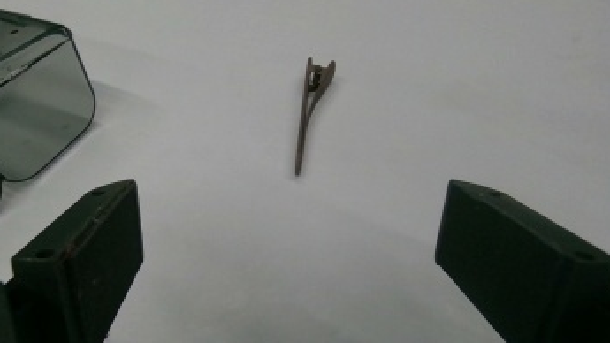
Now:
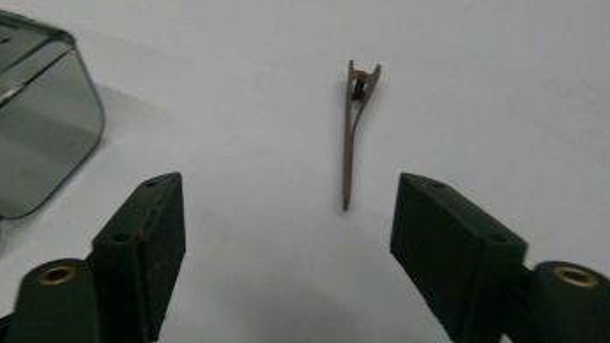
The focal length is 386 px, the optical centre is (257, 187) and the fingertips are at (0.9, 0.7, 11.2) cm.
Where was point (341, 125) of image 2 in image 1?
[299, 112]
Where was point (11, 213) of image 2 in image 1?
[12, 176]
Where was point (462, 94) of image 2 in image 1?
[407, 87]
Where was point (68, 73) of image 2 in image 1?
[65, 62]
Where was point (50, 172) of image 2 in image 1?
[46, 147]
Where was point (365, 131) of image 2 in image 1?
[319, 116]
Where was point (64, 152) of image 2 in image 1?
[59, 132]
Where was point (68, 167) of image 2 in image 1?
[62, 143]
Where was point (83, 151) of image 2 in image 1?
[76, 131]
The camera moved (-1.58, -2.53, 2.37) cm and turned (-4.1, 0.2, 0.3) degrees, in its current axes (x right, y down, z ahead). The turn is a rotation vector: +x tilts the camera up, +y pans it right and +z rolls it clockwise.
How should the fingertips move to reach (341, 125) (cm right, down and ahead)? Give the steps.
Same point in image 1: (299, 112)
Lens distortion: small
With the camera's turn undone = (299, 112) rotated by (4.1, -0.2, -0.3) degrees = (298, 83)
Disparity in x = 298 - 341 = -43 px
Pixels from centre = 298 - 257 = 41 px
Depth = (focal length * move right - pixels from centre * move ahead) / disparity = (386 * (-1.58) - 41 * 2.37) / (-43) = (-609.88 - 97.17) / (-43) = -707.05 / (-43) = 16.4 cm
Right of the camera = (x - centre x) * depth / focal length = (341 - 257) * 16.4 / 386 = 3.6 cm
Down from the camera = (y - centre y) * depth / focal length = (125 - 187) * 16.4 / 386 = -2.6 cm
From the fingertips = (right, down, depth) - fingertips = (3.6, -2.6, 16.4) - (0.9, 0.7, 11.2) = (2.7, -3.3, 5.2) cm
Would the fingertips close on that exact spot? no
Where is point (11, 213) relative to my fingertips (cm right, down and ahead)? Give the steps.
Same point in image 1: (12, 176)
Lens distortion: small
With the camera's turn undone = (12, 176) rotated by (4.1, -0.2, -0.3) degrees = (9, 149)
Disparity in y = 149 - 213 = -64 px
Pixels from centre = 149 - 187 = -38 px
Depth = (focal length * move down - pixels from centre * move ahead) / disparity = (386 * (-2.53) - (-38) * 2.37) / (-64) = (-976.58 - (-90.06)) / (-64) = -886.52 / (-64) = 13.9 cm
Right of the camera = (x - centre x) * depth / focal length = (11 - 257) * 13.9 / 386 = -8.9 cm
Down from the camera = (y - centre y) * depth / focal length = (213 - 187) * 13.9 / 386 = 0.9 cm
From the fingertips = (right, down, depth) - fingertips = (-8.9, 0.9, 13.9) - (0.9, 0.7, 11.2) = (-9.8, 0.2, 2.7) cm
Would the fingertips close on that exact spot? no
